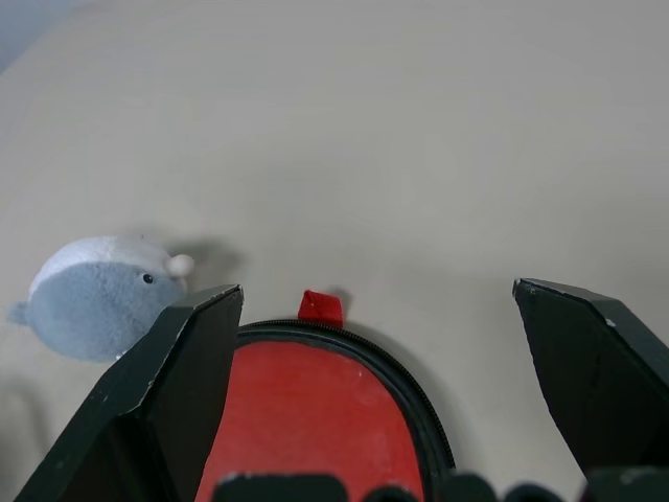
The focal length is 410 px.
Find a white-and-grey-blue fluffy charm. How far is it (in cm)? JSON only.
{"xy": [98, 295], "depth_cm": 20.5}
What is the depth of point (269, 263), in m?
0.258
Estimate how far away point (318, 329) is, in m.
0.213
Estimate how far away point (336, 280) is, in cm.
24.1
